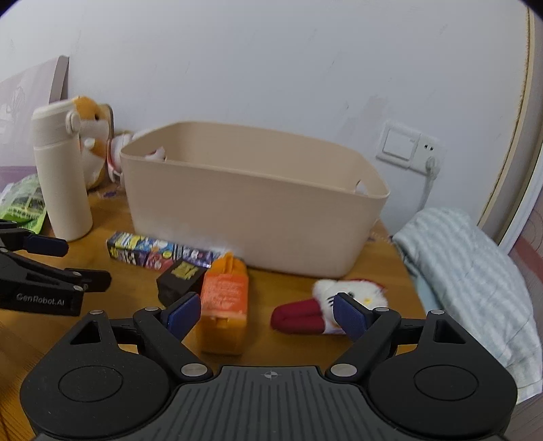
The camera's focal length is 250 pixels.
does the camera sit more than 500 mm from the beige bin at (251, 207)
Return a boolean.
false

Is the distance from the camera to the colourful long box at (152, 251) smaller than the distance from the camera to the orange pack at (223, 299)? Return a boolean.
false

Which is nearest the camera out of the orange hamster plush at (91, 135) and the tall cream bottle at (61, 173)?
Going with the tall cream bottle.

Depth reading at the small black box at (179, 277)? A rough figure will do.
It's roughly 215 mm from the lens.

